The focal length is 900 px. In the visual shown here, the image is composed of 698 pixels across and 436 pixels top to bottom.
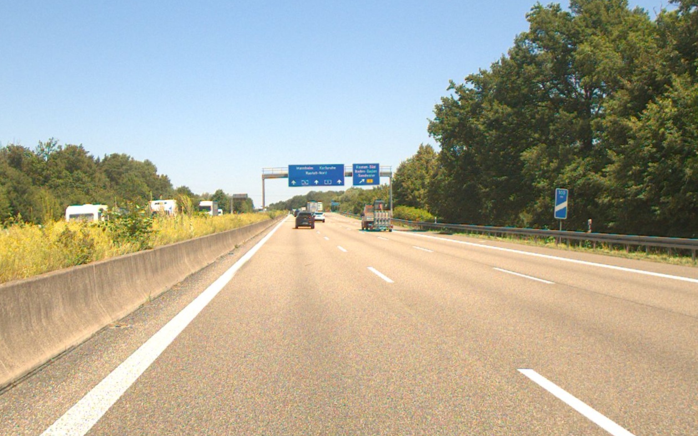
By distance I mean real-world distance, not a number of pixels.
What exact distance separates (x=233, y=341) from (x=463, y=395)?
389cm

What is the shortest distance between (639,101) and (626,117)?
125 centimetres

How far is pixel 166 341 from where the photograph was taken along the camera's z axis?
1073 cm

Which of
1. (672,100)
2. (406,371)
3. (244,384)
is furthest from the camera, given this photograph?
(672,100)

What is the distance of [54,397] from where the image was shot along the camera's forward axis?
7.45m

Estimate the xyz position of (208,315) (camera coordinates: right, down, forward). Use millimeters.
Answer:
(-2148, 1426, 13692)

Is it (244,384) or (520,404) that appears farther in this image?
(244,384)

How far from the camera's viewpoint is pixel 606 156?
191 ft

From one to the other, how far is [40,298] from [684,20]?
173ft

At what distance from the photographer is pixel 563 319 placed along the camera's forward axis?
44.5 feet

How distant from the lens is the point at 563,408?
729 cm

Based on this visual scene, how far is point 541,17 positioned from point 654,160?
25.6m

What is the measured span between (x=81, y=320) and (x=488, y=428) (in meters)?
6.00

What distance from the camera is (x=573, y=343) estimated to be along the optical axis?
1105 cm

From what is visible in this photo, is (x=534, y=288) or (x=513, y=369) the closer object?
(x=513, y=369)

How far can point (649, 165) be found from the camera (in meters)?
45.9

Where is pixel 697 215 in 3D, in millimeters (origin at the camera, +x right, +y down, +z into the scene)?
(17457, -130, 45704)

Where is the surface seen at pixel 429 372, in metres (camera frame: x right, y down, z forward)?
(0.78, 1.45, 8.86)

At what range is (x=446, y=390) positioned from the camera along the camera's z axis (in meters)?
7.97

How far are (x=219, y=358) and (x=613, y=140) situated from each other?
4938 cm

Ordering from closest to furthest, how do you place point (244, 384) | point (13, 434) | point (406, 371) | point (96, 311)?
point (13, 434)
point (244, 384)
point (406, 371)
point (96, 311)

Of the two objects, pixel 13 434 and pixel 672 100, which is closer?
pixel 13 434

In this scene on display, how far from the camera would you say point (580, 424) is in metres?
6.73
